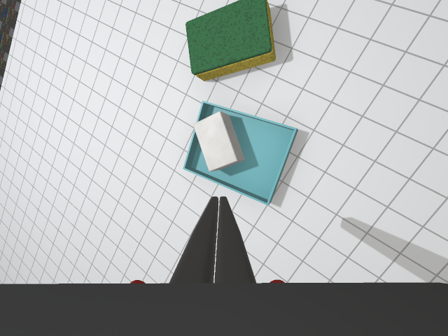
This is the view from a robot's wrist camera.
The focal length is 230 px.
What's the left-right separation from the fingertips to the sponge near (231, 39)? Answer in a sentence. Measured sideways from the fingers, the position of the sponge near (231, 39) is 11 mm to the right.
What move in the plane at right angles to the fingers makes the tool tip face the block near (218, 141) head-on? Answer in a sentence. The gripper is lined up with the block near (218, 141) once it moves 3 mm to the left and 24 mm up.
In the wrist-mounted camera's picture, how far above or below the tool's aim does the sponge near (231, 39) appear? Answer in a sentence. The tool-frame vertical offset from the gripper line to the sponge near (231, 39) comes out to 133 mm up.
